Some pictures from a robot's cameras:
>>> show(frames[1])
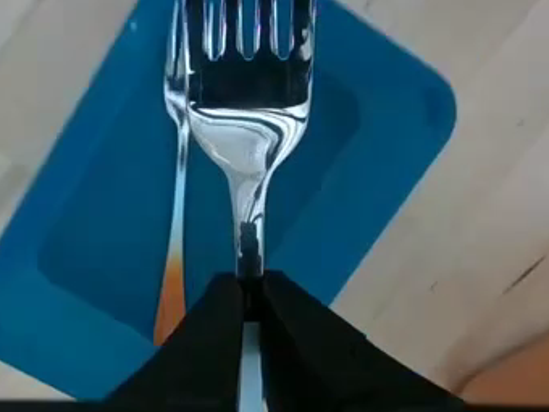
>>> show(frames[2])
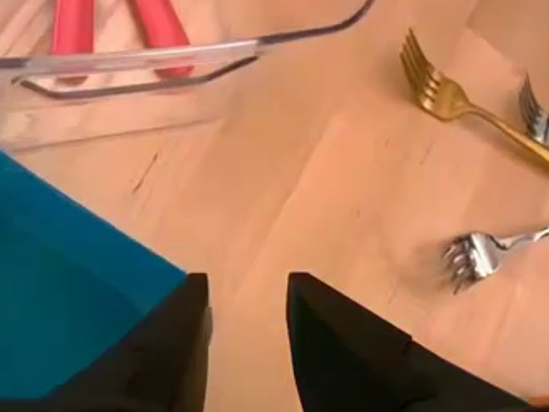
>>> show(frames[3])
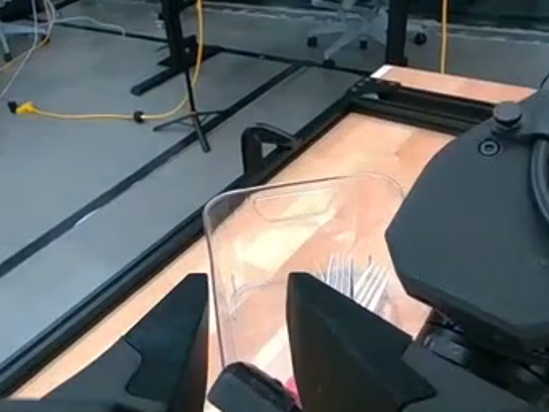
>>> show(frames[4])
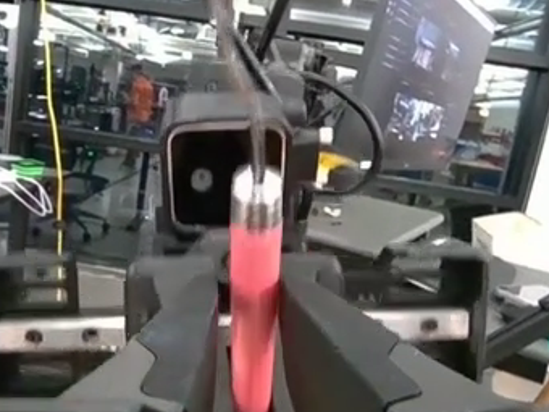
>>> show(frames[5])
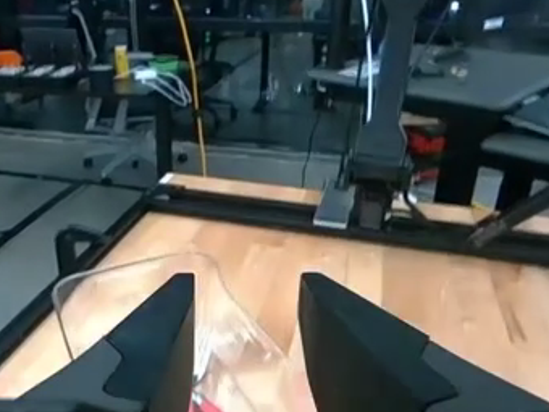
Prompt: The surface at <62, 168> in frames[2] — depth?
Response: 8.9 in.

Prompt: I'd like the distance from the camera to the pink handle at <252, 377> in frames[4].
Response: 4.4 in.

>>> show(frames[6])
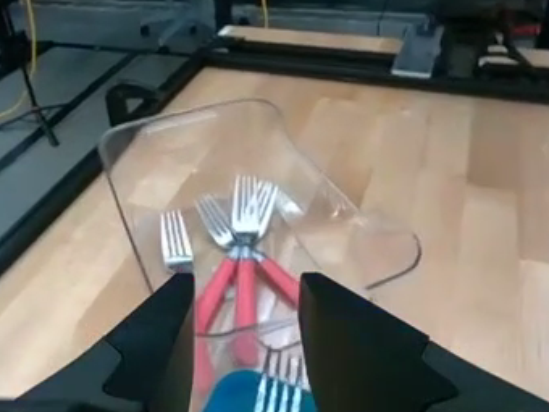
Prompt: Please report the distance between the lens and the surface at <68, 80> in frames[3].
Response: 127.8 in.

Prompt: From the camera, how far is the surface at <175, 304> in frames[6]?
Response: 3.4 in.

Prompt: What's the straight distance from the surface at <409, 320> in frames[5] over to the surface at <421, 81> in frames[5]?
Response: 28.4 in.

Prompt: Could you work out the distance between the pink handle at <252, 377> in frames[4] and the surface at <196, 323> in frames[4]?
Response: 1.5 in.

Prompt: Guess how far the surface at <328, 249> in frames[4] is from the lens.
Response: 37.9 in.

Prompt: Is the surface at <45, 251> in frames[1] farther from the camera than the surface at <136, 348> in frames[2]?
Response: Yes.

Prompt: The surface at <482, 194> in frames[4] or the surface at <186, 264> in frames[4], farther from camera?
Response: The surface at <482, 194> in frames[4].

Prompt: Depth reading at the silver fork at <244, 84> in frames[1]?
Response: 4.2 in.

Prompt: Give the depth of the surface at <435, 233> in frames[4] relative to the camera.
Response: 52.3 in.

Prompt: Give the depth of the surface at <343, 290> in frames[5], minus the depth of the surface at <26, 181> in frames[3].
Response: -86.6 in.

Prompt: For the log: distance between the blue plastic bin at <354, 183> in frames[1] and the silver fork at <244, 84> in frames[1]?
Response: 7.0 in.

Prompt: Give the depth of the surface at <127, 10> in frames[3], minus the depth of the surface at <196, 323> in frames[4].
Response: 169.2 in.

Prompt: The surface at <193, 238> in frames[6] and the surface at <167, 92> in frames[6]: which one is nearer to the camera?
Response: The surface at <193, 238> in frames[6].

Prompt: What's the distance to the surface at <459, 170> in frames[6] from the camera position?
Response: 23.3 in.

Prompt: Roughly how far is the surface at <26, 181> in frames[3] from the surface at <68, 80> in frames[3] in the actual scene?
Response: 47.2 in.

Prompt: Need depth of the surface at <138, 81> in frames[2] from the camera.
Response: 9.8 in.

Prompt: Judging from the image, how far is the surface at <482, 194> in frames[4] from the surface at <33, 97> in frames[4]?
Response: 120.1 in.

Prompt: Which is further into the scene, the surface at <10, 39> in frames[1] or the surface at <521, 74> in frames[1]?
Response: The surface at <521, 74> in frames[1].

